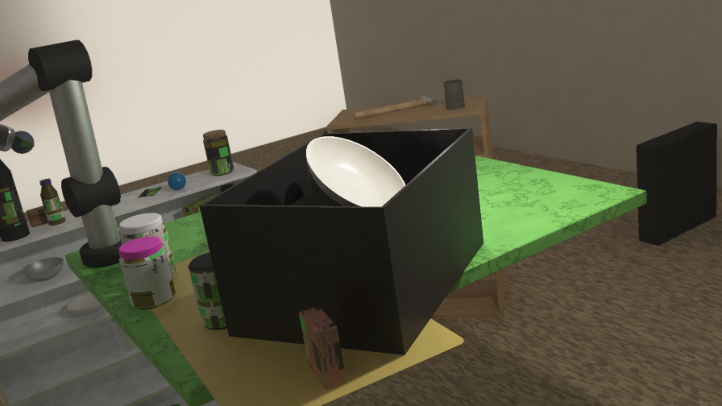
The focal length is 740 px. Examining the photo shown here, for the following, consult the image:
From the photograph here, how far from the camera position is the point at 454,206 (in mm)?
1225

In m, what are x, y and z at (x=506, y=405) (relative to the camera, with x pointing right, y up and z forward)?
(0.450, -0.627, 2.296)

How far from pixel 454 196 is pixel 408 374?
1448 mm

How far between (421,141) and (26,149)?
105.2cm

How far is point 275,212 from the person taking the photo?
41.14 inches

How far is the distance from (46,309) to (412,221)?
1657mm

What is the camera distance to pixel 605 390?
2296mm

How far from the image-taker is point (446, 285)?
119.3 centimetres

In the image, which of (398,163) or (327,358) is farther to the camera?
(398,163)

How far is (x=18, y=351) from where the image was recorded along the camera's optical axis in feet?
6.904

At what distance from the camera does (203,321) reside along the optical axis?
3.942 ft

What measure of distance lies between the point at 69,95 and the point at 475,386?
5.170 ft

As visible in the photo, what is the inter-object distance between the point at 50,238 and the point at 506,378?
151.2 cm

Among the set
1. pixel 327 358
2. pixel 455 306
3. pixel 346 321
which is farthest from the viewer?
pixel 455 306

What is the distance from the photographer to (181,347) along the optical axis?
1.157 metres

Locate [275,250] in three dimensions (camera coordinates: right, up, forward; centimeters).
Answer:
(-12.2, -6.8, 106.9)

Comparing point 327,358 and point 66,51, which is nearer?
point 327,358

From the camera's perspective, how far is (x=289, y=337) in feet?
3.665

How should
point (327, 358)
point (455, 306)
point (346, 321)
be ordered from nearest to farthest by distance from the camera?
point (327, 358), point (346, 321), point (455, 306)

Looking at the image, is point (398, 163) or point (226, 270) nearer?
point (226, 270)

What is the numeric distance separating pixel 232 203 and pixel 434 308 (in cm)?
35.6

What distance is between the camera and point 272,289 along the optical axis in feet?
3.601

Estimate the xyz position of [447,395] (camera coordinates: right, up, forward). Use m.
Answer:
(0.279, -0.622, 2.391)
